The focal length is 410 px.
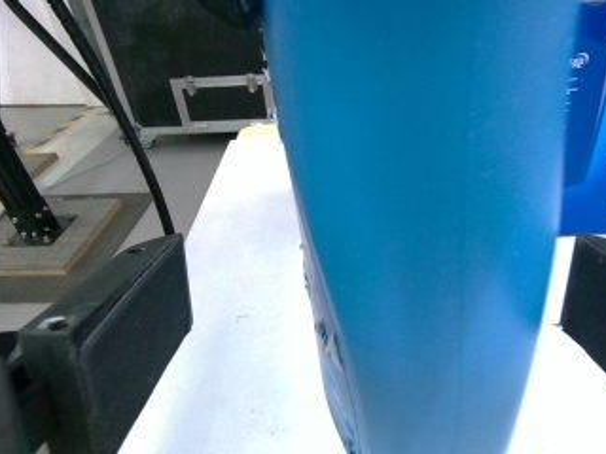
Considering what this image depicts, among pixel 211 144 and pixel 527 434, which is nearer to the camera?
pixel 527 434

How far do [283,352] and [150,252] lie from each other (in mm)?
173

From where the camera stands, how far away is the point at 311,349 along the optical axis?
244 millimetres

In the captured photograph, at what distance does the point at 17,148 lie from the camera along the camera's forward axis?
88.21 inches

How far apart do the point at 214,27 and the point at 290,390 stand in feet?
5.532

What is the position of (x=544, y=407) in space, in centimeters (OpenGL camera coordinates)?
(12.2, -9.1, -19.7)

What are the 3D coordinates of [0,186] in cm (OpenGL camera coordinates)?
(-94.9, 12.9, -137.4)

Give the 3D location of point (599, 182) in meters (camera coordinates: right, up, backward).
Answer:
(0.204, 0.031, -0.266)

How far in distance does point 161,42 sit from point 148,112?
316mm

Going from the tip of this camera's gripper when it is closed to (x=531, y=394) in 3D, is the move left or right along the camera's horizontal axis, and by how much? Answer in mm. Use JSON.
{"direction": "right", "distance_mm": 100}

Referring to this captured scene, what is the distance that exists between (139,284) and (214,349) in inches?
7.48

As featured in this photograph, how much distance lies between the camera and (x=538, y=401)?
200 millimetres

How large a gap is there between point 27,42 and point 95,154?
3.467ft

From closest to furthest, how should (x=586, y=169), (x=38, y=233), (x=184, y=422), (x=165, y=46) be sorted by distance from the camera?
(x=184, y=422) < (x=586, y=169) < (x=38, y=233) < (x=165, y=46)

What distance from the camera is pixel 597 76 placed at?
0.732 ft

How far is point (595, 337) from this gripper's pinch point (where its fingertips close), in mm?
56

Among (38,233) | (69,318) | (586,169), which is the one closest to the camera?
(69,318)

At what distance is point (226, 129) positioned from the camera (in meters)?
1.873

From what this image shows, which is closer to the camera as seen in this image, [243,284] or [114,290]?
[114,290]

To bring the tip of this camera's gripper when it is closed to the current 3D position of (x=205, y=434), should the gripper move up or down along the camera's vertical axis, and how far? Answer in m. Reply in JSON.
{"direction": "down", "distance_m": 0.098}

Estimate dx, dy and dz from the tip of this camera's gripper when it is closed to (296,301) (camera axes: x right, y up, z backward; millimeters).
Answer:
(-22, -43, -164)

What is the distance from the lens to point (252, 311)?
0.274 meters

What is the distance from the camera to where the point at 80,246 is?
1.432 metres

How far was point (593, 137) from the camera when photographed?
0.246 m

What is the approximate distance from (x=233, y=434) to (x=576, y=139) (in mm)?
266

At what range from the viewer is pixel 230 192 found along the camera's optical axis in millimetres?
402
